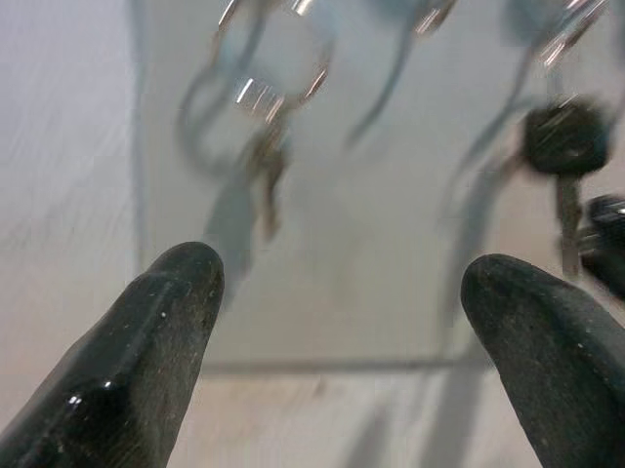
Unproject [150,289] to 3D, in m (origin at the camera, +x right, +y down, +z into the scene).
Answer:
(-0.030, 0.010, 0.072)

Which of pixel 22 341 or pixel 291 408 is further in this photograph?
pixel 291 408

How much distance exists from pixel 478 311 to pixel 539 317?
2.4cm

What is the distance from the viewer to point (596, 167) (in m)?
0.160

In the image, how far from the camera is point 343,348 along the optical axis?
203 mm

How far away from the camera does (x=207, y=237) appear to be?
0.550 feet

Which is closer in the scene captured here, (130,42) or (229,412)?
(130,42)

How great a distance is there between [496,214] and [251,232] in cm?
11.8

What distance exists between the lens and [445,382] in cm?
22.5

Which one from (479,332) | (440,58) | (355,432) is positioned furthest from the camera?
(355,432)

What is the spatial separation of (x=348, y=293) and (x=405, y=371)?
63 millimetres

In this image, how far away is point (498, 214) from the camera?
193mm

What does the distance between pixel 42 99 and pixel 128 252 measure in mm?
63

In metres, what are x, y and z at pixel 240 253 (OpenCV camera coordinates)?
(-0.033, 0.009, 0.172)

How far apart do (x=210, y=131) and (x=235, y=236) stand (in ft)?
0.145

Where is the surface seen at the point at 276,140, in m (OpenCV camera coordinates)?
(-0.016, -0.037, 0.160)

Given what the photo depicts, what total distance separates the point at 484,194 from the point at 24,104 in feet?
0.629

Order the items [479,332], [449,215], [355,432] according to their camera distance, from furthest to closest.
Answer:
[355,432], [449,215], [479,332]

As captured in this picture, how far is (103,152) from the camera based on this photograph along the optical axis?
0.151 metres

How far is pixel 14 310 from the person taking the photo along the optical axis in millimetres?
163

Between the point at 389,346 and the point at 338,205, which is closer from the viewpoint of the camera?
the point at 338,205

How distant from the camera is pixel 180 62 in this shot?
14.6 cm

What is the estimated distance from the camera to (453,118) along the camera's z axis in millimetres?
174
